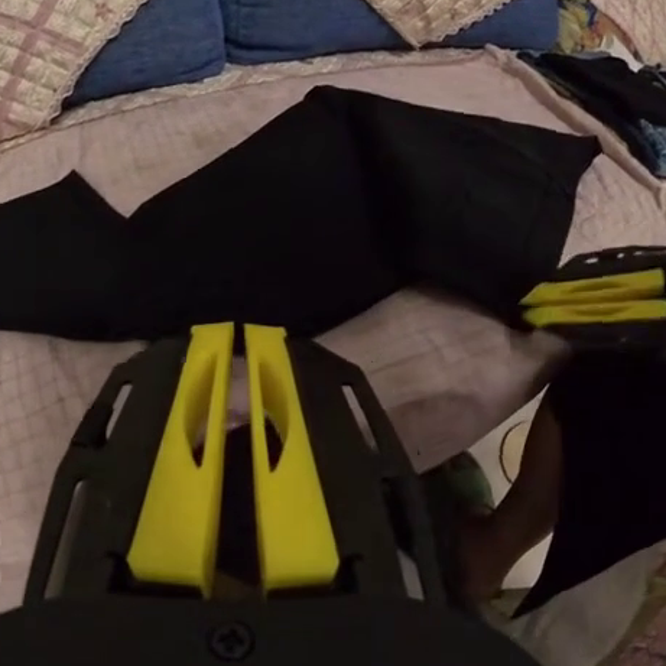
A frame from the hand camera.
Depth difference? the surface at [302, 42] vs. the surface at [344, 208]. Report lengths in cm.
28.3 centimeters
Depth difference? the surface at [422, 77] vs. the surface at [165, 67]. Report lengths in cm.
15.5 centimeters
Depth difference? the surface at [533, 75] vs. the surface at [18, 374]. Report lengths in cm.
50.0 centimeters
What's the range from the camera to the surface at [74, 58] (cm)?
49.1 centimeters
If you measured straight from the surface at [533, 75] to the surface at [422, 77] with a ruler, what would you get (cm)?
29.3 centimeters
